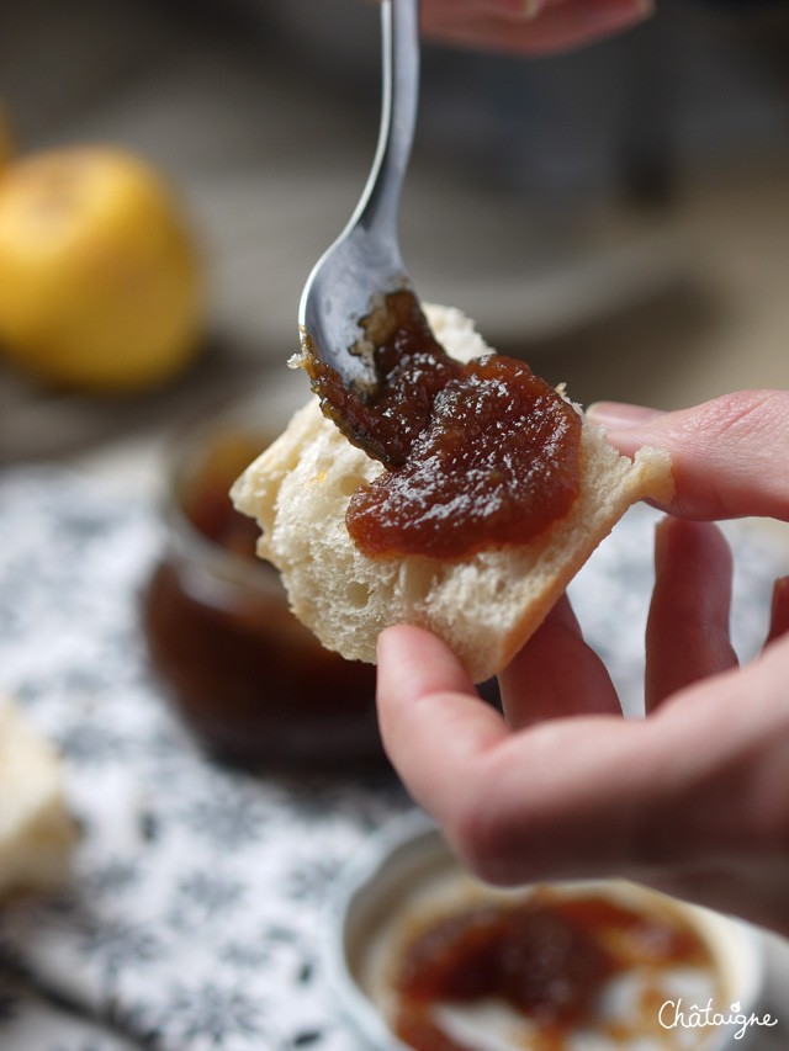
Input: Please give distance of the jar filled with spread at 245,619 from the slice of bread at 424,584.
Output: about 139 millimetres
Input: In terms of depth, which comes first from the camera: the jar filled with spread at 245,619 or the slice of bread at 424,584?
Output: the slice of bread
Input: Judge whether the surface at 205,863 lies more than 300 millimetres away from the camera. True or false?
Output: true
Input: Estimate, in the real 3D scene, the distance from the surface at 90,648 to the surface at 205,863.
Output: about 91 millimetres
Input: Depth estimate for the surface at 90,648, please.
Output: about 511 millimetres
